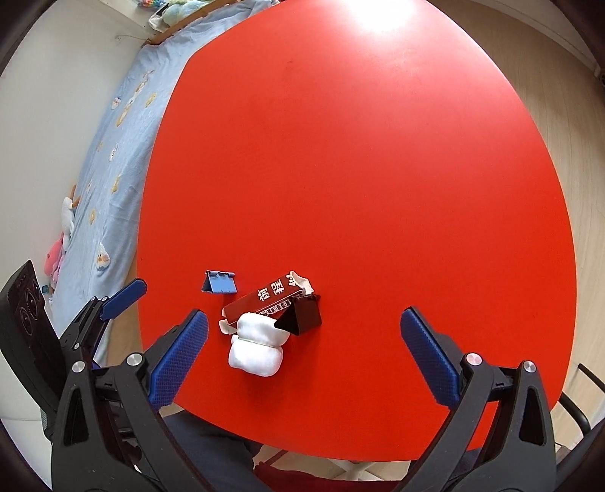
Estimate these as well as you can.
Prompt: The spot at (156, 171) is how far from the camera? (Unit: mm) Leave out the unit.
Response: 316

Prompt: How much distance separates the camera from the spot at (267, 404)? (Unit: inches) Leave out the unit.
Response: 7.0

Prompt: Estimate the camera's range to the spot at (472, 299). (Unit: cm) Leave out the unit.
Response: 12.8

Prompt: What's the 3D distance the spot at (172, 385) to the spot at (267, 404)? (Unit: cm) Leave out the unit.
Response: 14.6

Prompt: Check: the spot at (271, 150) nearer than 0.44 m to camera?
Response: Yes.

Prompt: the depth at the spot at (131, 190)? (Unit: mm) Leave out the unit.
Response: 485

